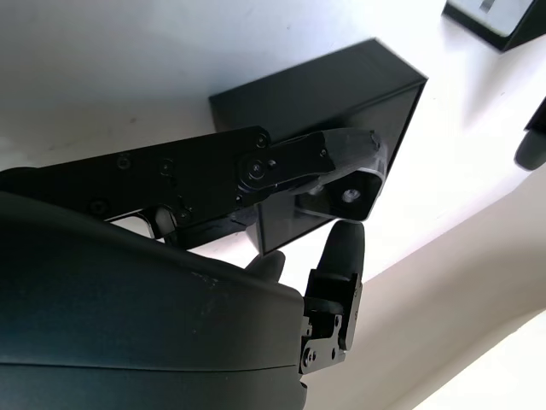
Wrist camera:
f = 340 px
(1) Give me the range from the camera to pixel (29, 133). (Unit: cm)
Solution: 10.8
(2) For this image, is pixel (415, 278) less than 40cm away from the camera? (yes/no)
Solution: no
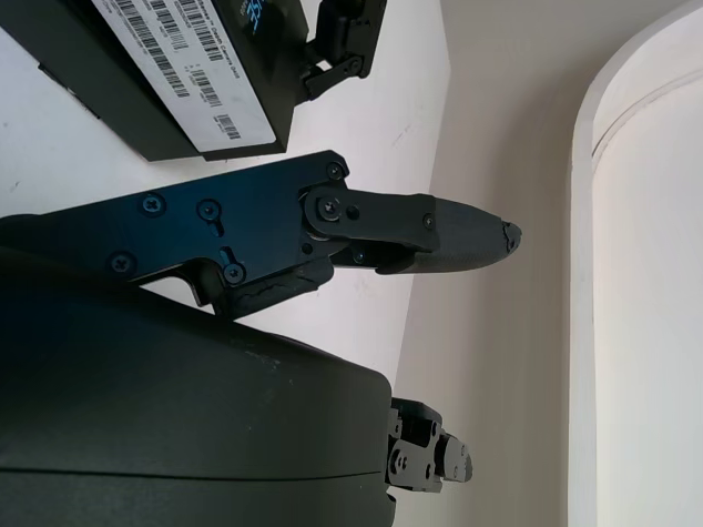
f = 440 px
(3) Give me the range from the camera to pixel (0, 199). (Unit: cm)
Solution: 16.3
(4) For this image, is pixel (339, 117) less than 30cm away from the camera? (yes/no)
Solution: no
